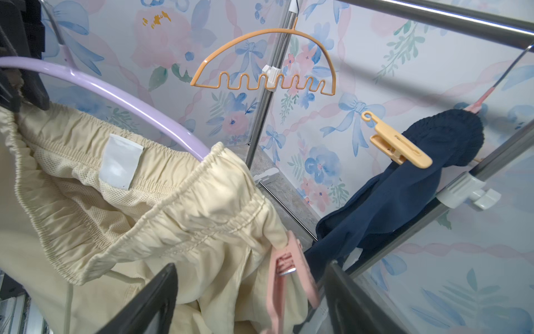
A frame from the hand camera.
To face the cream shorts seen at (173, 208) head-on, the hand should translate 2.0 inches to the left and 0.6 inches up.
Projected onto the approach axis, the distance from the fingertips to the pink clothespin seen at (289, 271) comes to 0.4 inches.
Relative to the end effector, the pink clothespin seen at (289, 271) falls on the right.
